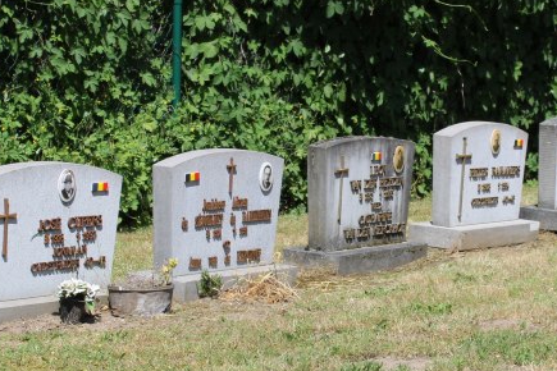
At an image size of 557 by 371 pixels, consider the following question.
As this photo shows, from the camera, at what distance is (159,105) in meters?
14.4

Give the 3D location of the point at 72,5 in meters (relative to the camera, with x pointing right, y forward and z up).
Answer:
(-1.87, 13.32, 1.63)

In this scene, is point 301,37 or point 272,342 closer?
point 272,342

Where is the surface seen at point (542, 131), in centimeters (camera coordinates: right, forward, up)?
(269, 1474, 56)

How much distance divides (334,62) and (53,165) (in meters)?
6.50

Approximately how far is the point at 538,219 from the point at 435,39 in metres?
3.23

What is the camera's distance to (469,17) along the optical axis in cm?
1715

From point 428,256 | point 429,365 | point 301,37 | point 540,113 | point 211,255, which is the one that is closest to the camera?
point 429,365

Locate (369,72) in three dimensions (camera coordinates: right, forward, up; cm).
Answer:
(102, 1635, 127)

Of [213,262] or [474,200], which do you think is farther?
[474,200]

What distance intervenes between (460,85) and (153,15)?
458cm

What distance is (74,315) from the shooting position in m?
9.77

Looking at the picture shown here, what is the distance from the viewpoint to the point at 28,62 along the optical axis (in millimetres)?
13194

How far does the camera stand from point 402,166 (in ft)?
41.6

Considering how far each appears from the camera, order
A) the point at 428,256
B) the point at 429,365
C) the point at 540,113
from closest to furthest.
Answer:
the point at 429,365 < the point at 428,256 < the point at 540,113

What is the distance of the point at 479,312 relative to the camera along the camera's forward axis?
9.94 metres

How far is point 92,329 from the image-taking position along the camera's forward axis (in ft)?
31.3

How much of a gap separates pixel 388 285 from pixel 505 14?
22.5 feet

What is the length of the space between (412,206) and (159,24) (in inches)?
142

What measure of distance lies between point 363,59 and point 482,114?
2.26m

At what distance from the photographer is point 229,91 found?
1507 cm

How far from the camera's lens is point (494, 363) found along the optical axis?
8.30 metres

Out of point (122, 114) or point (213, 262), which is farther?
point (122, 114)
